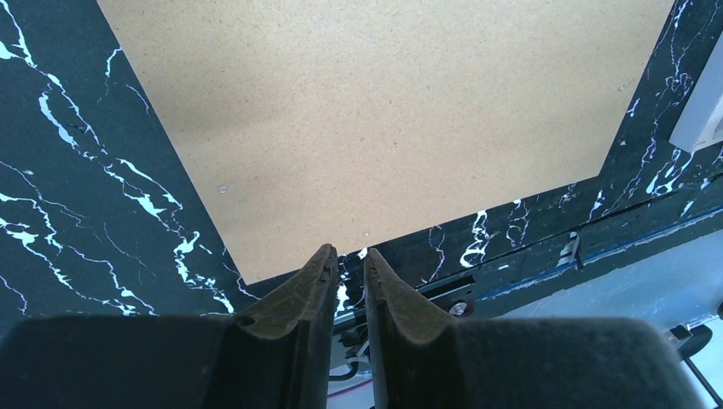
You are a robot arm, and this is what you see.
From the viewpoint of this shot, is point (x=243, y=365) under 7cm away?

yes

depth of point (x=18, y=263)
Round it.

approximately 21cm

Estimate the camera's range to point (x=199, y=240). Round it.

approximately 24cm

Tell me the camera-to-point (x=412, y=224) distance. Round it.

approximately 29cm

